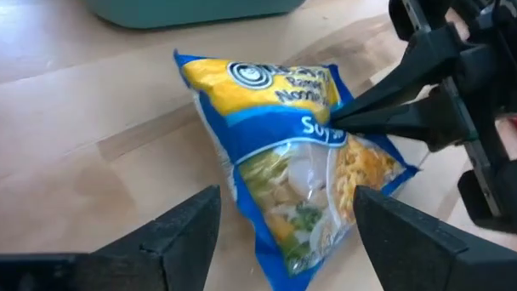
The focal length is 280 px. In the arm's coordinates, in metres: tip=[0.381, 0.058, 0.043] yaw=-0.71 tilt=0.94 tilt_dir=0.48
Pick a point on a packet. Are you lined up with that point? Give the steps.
Packet: at (286, 155)
Going straight down, the gripper lands at: (264, 210)
Gap right in the picture ≈ 0.007 m
Gap up in the picture ≈ 0.026 m
Picture right, in the arm's axes = (cos(yaw), sin(yaw)) = (cos(-0.71), sin(-0.71)) = (0.758, -0.652)
Picture up, in the arm's axes = (-sin(yaw), cos(yaw)) = (0.652, 0.758)
Move = gap right · picture right + gap up · picture up = 0.007 · (0.758, -0.652) + 0.026 · (0.652, 0.758) = (0.022, 0.015) m
New position = tip + move = (0.381, 0.058) + (0.022, 0.015) = (0.403, 0.073) m
Length of the move = √(0.022² + 0.015²) = 0.027 m
Lined up (within 0.02 m)? 0.027 ≥ 0.02, so no
